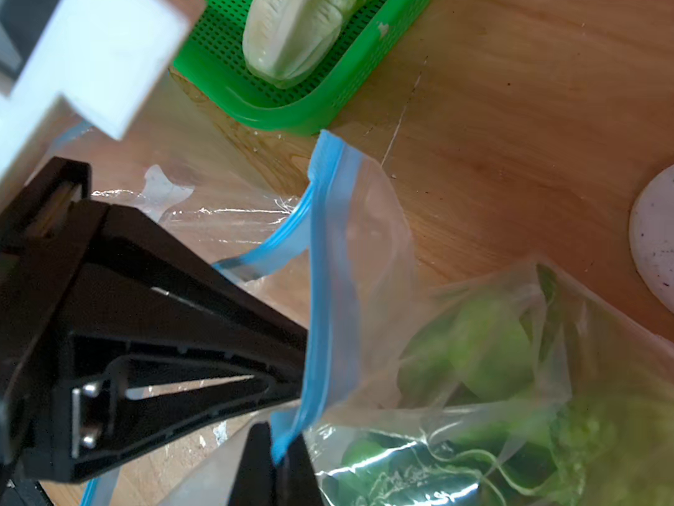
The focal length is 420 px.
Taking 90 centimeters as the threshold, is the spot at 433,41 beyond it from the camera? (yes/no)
no
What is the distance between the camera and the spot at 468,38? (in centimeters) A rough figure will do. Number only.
39
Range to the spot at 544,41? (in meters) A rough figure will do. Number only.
0.38
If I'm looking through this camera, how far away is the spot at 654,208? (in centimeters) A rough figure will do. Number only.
33
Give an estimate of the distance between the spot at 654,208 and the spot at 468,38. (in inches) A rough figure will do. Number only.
8
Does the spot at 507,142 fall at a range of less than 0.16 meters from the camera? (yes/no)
no
